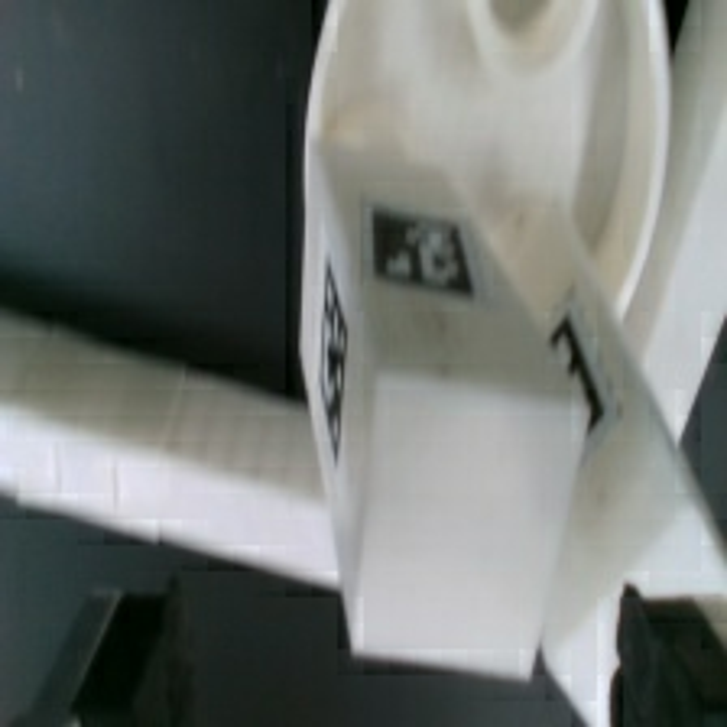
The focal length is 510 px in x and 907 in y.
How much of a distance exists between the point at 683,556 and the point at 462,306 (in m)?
0.055

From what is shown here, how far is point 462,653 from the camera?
0.101m

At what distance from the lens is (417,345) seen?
0.287 feet

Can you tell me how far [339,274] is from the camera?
10.7 cm

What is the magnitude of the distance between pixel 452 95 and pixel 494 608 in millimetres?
96

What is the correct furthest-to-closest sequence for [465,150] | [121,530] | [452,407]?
[121,530], [465,150], [452,407]

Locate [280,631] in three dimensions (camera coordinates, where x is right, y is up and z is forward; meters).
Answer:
(-0.043, -0.074, 0.248)

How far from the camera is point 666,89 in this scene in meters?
0.140

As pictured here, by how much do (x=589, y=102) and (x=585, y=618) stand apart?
8.9 cm

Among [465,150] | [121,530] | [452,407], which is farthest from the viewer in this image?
[121,530]

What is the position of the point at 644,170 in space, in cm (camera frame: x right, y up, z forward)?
(8.0, 3.1, 15.0)

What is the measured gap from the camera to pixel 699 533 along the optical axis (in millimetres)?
103

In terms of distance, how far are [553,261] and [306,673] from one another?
174 millimetres

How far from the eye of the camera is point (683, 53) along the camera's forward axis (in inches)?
6.17

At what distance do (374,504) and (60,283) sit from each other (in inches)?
6.30

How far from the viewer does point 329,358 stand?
0.118 meters

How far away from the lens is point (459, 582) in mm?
96

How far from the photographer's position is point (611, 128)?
6.26 inches

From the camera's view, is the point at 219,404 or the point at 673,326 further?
the point at 219,404

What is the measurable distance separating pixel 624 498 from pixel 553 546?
3.1 centimetres

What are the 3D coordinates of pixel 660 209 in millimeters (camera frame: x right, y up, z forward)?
(90, 26, 159)

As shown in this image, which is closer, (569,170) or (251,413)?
(569,170)
